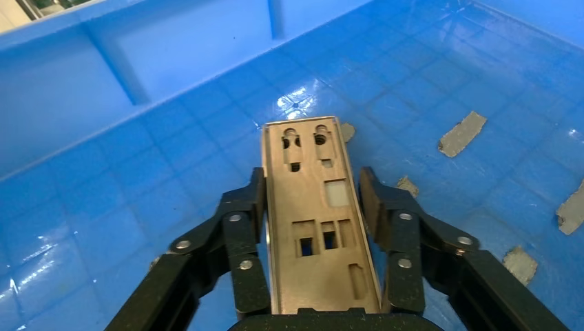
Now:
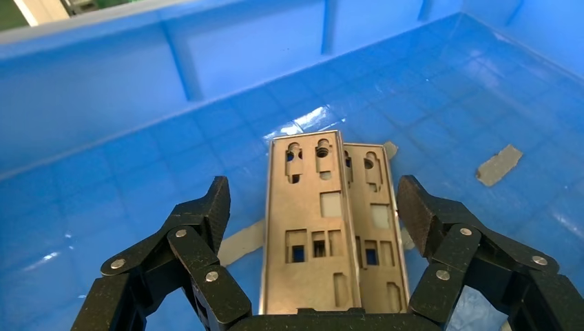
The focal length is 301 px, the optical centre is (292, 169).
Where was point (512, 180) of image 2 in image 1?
[476, 148]
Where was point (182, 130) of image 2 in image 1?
[130, 136]
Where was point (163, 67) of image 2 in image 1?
[97, 73]
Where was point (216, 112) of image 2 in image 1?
[166, 113]
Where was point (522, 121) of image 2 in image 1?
[485, 85]
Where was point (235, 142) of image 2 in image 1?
[186, 142]
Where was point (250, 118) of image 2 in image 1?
[201, 115]
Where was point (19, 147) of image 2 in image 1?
out of view
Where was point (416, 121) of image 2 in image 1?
[375, 98]
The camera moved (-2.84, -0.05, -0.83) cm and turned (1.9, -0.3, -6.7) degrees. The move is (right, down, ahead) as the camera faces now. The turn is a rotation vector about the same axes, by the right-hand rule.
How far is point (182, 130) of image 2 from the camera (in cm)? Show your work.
Match in image 1: (130, 136)
Lens distortion: small
With the camera's turn undone = (130, 136) rotated by (-1.9, 0.3, 6.7) degrees = (137, 128)
Disparity in x = 137 - 182 = -45 px
Pixels from centre = 137 - 292 = -155 px
Depth = (focal length * move right - pixels from centre * move ahead) / disparity = (301 * (-2.84) - (-155) * (-0.83)) / (-45) = (-854.84 - 128.65) / (-45) = -983.49 / (-45) = 21.9 cm
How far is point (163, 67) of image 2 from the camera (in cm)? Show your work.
Match in image 1: (97, 73)
Lens distortion: small
With the camera's turn undone = (97, 73) rotated by (-1.9, 0.3, 6.7) degrees = (113, 63)
Disparity in x = 113 - 163 = -50 px
Pixels from centre = 113 - 292 = -179 px
Depth = (focal length * move right - pixels from centre * move ahead) / disparity = (301 * (-2.84) - (-179) * (-0.83)) / (-50) = (-854.84 - 148.57) / (-50) = -1003.41 / (-50) = 20.1 cm
